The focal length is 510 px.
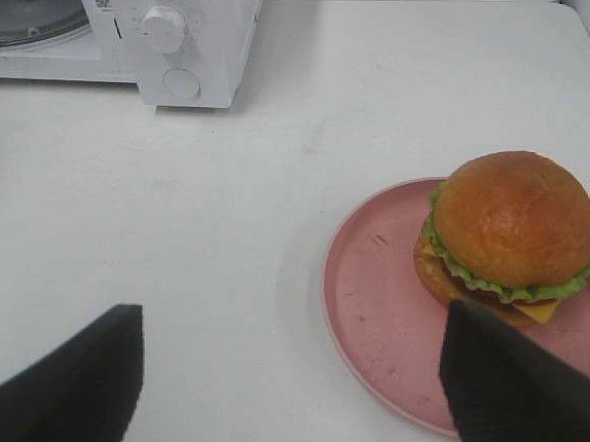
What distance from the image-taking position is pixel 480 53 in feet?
1.936

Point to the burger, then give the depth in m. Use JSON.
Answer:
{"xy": [513, 220], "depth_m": 0.317}

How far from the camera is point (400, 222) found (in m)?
0.438

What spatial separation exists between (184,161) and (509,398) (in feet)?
1.446

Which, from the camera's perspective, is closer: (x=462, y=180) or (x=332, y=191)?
(x=462, y=180)

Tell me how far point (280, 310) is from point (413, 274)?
0.359 ft

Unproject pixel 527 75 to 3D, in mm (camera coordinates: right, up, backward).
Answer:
(255, 160, -564)

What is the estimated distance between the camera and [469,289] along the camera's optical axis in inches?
13.51

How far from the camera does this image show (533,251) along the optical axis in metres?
0.314

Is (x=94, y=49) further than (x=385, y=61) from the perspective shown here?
No

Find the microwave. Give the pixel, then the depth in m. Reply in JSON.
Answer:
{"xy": [185, 30], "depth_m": 0.444}

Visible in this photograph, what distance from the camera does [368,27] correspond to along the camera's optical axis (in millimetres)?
625

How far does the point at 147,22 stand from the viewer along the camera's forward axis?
43.0 centimetres

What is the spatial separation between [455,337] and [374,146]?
40.4 centimetres

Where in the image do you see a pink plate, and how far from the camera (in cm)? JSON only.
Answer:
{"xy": [375, 288], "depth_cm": 40.3}

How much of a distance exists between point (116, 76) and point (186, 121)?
0.079 meters

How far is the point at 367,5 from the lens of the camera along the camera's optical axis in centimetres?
65.5

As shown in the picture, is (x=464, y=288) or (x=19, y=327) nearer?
(x=464, y=288)

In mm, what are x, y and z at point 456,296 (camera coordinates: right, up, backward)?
(115, -53, -367)

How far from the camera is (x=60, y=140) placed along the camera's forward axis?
523 mm
